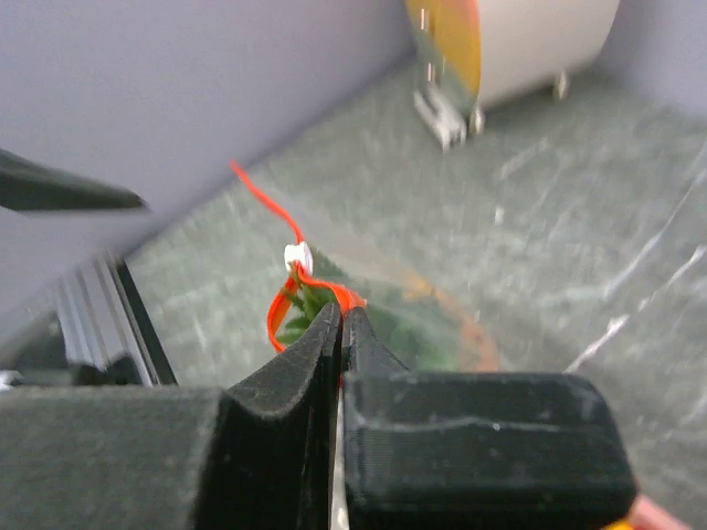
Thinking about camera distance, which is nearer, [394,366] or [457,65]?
[394,366]

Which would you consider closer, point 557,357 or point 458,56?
point 557,357

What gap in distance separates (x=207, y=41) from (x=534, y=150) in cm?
44.5

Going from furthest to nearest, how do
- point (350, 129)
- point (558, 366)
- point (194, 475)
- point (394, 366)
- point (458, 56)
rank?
1. point (350, 129)
2. point (458, 56)
3. point (558, 366)
4. point (394, 366)
5. point (194, 475)

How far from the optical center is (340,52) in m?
0.668

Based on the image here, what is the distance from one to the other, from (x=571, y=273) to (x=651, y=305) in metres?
0.080

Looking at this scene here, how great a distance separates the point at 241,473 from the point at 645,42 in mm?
677

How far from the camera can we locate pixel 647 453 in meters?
0.376

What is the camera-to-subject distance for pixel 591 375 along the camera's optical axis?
0.417 meters

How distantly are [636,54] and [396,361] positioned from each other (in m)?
0.640

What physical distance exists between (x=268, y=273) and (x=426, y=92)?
348mm

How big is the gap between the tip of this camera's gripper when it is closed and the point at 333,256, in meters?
0.412

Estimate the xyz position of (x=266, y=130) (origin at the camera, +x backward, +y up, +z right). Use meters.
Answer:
(-0.684, 0.207, -0.150)

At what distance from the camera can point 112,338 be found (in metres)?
0.576

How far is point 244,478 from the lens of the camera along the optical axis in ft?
0.130

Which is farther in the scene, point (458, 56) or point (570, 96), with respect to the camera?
point (570, 96)

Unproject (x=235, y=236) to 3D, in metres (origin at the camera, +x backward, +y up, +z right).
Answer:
(-0.618, 0.036, -0.179)

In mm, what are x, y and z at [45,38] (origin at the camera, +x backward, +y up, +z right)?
(-456, 238, -335)

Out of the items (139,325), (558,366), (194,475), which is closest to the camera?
(194,475)

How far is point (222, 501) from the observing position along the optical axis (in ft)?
0.111

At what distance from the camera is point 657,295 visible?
0.440m

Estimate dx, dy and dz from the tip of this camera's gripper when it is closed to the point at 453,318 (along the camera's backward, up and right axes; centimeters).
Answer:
(-33.0, -4.6, 10.4)

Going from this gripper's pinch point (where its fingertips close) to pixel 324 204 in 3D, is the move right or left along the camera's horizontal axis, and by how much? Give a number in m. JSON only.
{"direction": "left", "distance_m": 0.049}

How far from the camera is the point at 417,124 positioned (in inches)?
25.27

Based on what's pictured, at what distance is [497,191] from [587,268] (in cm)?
14.4

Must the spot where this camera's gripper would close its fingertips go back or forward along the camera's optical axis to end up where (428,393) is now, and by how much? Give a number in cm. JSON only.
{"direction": "back", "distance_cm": 11.6}

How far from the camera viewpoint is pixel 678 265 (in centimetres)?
45.0
